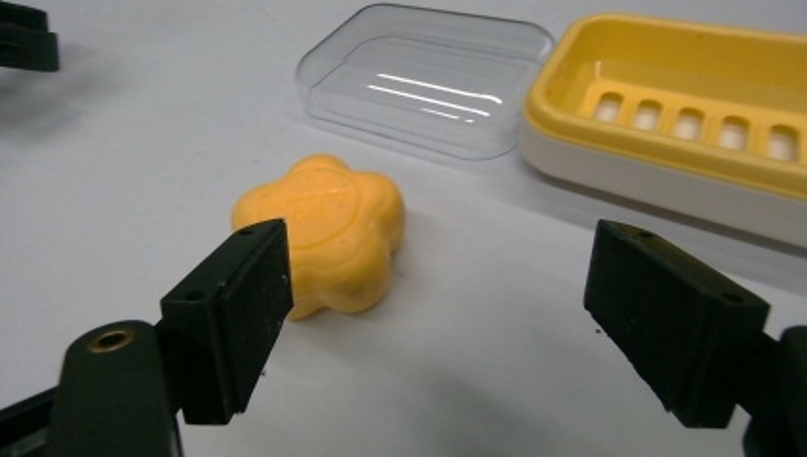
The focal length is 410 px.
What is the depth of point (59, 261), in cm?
18.8
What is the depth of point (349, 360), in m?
0.144
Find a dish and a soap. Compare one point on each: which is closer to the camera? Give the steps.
Dish: pixel (686, 119), depth ≈ 19.1 cm
Soap: pixel (326, 231), depth ≈ 13.5 cm
Comparison: 13.5 < 19.1
Closer: soap
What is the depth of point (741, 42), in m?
0.178
